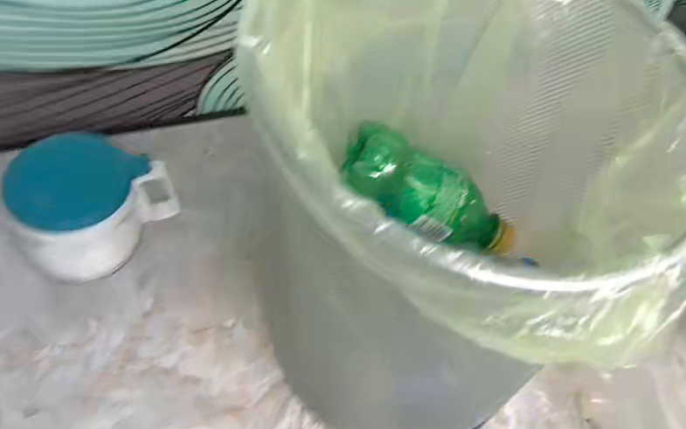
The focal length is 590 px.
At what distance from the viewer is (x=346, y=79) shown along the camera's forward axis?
1.356ft

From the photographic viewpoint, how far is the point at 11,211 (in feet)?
1.499

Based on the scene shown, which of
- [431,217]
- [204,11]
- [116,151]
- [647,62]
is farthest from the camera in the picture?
[204,11]

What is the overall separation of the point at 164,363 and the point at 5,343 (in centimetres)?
11.2

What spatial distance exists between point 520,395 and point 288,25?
0.354m

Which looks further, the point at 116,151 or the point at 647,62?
the point at 116,151

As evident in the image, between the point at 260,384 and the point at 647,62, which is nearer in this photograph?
the point at 647,62

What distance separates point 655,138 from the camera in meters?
0.305

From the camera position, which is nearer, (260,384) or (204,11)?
(260,384)

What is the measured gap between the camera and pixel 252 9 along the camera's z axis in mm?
276

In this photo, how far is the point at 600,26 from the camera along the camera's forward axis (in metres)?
0.360

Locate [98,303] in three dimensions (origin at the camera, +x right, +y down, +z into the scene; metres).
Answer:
(-0.187, 0.062, 0.512)

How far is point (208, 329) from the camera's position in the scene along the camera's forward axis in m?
0.508

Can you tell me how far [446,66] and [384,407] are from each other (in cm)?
23.2

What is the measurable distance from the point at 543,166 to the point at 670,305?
21.2cm

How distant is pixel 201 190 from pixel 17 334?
0.173 metres

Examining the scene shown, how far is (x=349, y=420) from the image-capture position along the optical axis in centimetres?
43.9

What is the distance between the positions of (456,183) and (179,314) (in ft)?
0.802

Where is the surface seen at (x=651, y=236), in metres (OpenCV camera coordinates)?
(0.137, 0.009, 0.246)

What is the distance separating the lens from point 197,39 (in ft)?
1.926

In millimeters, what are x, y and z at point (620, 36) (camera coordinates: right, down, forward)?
(180, -108, 351)

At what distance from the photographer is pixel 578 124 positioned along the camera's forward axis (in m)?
0.397

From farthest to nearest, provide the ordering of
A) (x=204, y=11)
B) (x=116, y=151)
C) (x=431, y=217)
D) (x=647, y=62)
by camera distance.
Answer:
(x=204, y=11) > (x=116, y=151) > (x=431, y=217) > (x=647, y=62)
